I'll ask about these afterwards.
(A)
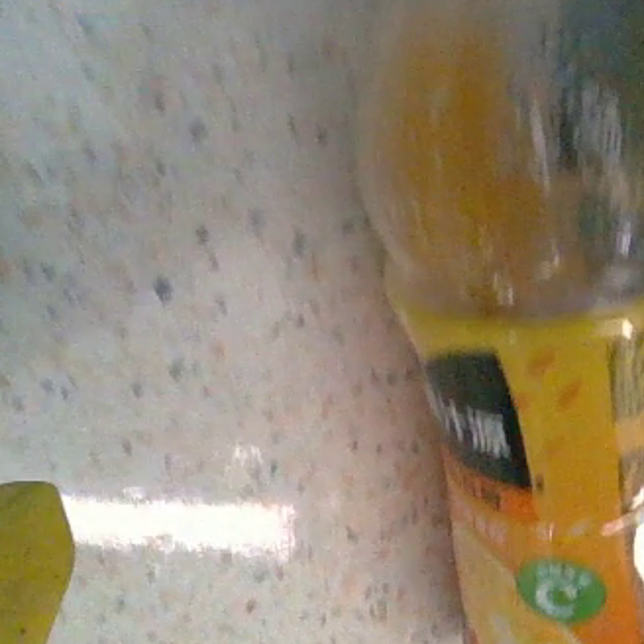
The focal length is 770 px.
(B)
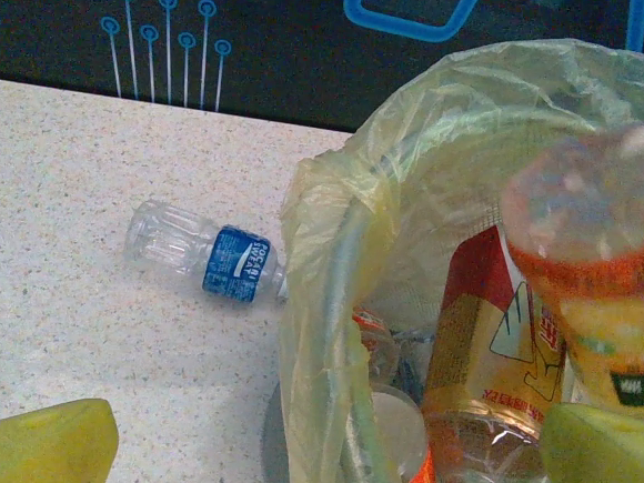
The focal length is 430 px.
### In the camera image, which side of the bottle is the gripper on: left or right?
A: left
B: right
A

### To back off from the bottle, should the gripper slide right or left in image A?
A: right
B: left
B

